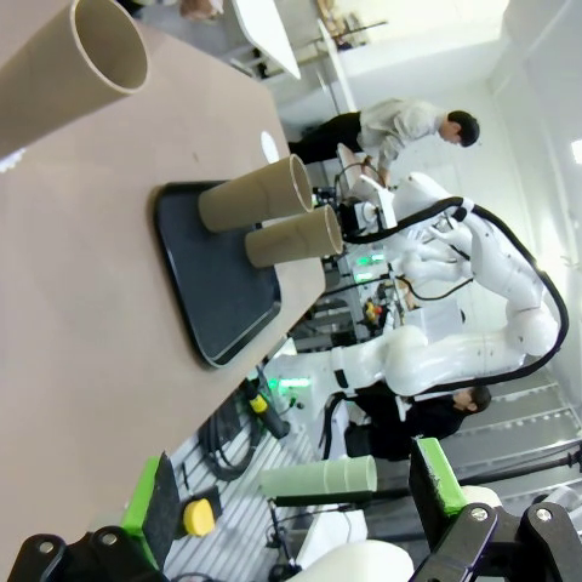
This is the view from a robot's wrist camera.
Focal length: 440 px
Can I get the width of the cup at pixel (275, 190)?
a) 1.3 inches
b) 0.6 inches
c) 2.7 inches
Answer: c)
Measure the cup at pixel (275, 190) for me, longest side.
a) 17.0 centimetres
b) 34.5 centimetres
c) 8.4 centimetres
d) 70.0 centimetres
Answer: a)
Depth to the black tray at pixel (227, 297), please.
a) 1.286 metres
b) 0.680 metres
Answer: b)
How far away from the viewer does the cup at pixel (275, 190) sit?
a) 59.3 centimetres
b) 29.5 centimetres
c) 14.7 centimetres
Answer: a)
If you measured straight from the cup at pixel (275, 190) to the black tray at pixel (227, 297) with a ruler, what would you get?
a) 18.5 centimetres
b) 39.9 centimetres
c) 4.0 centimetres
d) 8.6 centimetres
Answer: a)
